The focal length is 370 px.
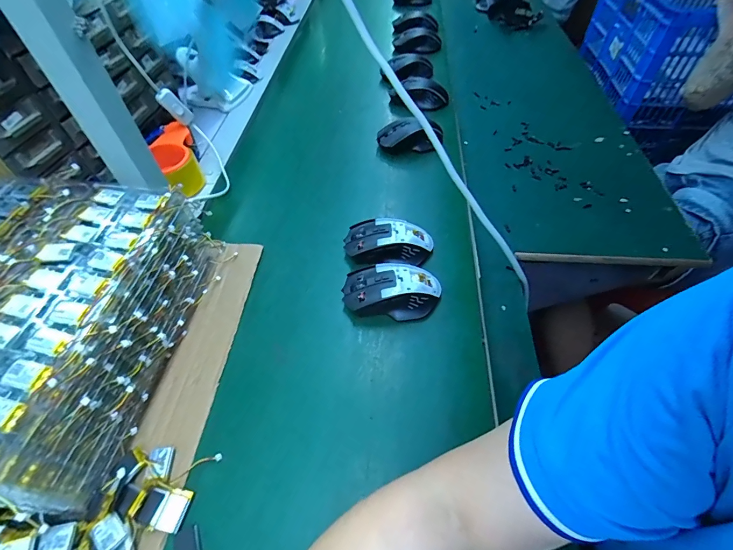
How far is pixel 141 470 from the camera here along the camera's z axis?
0.348 meters

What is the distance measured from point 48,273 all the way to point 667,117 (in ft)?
4.277

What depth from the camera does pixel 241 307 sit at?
459 mm

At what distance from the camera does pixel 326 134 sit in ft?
2.350

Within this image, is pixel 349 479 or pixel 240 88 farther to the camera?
pixel 240 88

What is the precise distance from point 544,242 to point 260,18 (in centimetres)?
98.2

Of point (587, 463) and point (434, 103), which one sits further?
point (434, 103)

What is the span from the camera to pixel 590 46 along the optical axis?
110.2cm

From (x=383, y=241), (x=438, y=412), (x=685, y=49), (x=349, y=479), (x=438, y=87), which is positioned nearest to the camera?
(x=349, y=479)

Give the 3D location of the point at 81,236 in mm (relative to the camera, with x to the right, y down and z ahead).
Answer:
(-283, -38, 370)

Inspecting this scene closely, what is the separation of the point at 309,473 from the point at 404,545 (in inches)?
5.50

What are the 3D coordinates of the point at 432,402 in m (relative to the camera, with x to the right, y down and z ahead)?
(0.068, 0.131, 0.385)

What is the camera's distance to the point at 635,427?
17.6cm

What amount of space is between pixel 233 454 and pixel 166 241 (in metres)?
0.227

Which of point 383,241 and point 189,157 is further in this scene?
point 189,157

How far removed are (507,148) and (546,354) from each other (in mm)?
372

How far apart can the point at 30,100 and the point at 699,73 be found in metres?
1.028

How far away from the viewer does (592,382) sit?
201mm

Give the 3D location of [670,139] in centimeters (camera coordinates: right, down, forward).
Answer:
(83.2, -37.1, 101.9)

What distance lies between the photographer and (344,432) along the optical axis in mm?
364

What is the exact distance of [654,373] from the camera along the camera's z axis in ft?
0.576

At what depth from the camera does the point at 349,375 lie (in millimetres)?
403

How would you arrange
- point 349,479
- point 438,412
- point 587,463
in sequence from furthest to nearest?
point 438,412, point 349,479, point 587,463
